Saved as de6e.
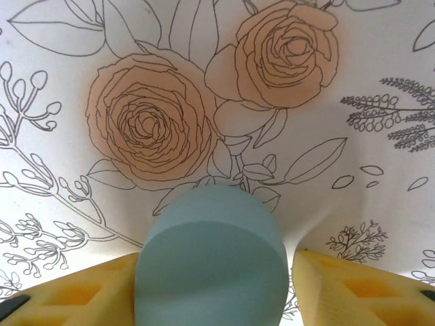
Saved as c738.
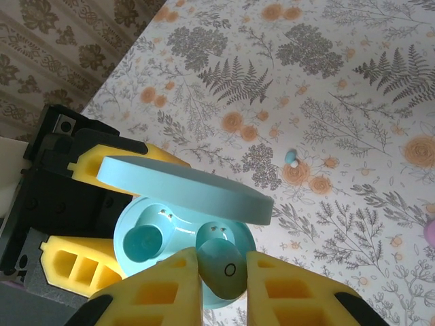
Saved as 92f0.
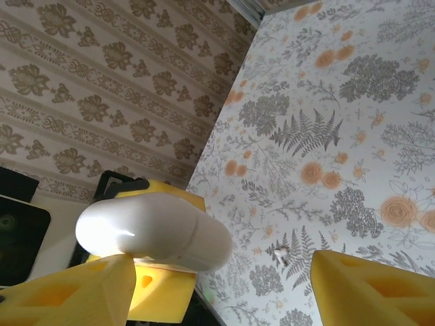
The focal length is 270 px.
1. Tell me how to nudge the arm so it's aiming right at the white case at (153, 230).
22 mm to the left and 18 mm up
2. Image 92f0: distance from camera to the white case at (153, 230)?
82 mm
